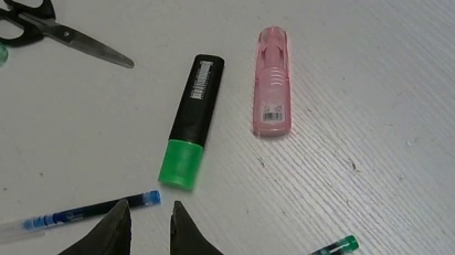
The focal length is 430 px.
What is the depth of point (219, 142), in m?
0.324
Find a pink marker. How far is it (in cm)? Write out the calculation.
Location: (272, 84)
Edges: (255, 81), (289, 81)
Size in pixels = 289 - 255 = 34 px
Actual size: about 2.4 cm
Depth = focal length * actual size / size in pixels = 430 * 2.4 / 34 = 30.4 cm
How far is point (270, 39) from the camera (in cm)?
32.5
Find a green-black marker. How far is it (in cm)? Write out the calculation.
Location: (193, 118)
Edges: (175, 185), (210, 55)
Size in pixels = sqrt((210 - 175)^2 + (185 - 55)^2) = 135 px
Actual size: about 10.5 cm
Depth = focal length * actual size / size in pixels = 430 * 10.5 / 135 = 33.4 cm
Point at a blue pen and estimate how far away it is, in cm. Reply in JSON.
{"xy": [31, 227], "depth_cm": 34.2}
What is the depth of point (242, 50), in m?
0.339
